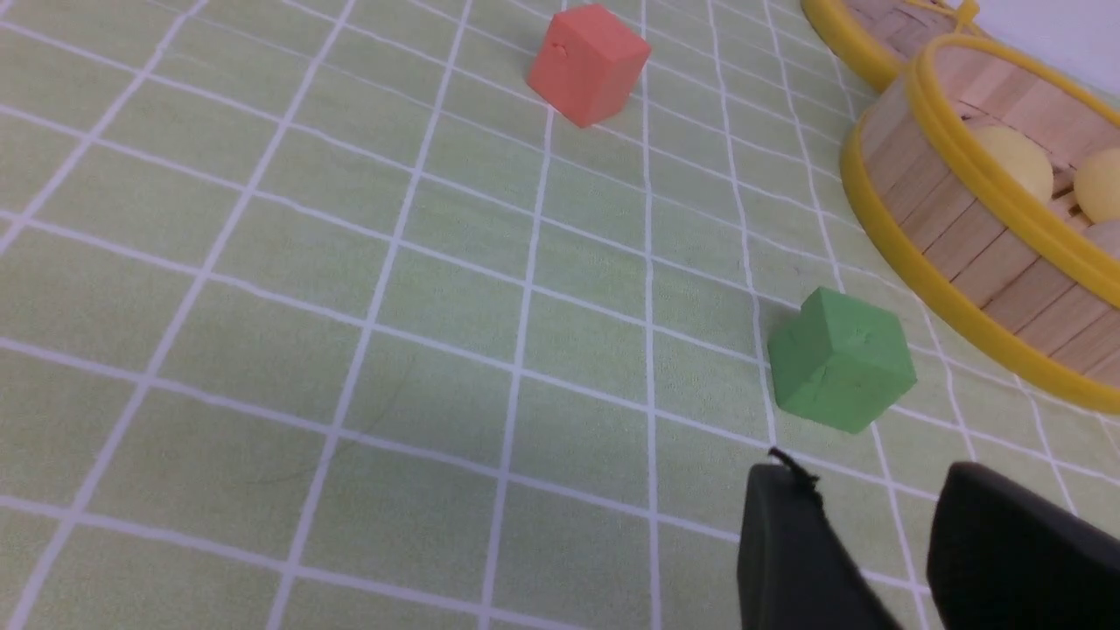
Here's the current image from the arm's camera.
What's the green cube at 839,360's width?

roughly 0.054 meters

